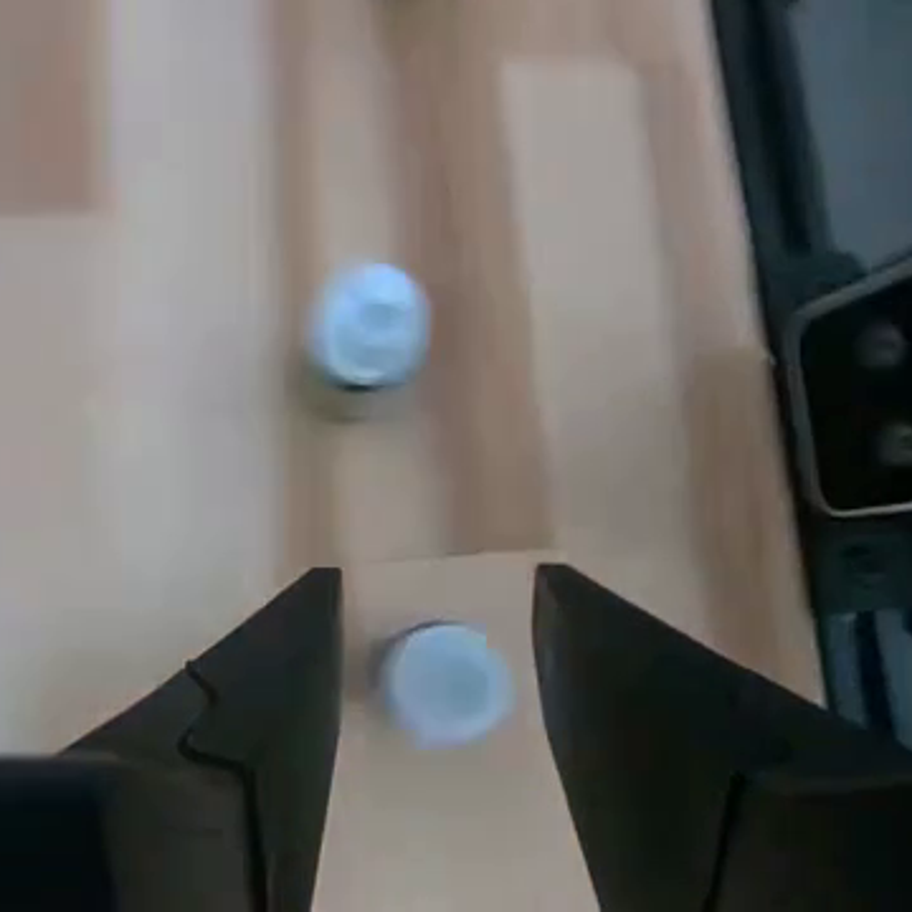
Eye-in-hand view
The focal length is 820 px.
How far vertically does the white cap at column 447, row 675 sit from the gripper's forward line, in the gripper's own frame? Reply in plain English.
Target offset 1.5 cm down.
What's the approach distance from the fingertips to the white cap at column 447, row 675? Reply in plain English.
About 0.7 cm.
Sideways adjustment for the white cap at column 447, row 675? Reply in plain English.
0.1 cm to the right.
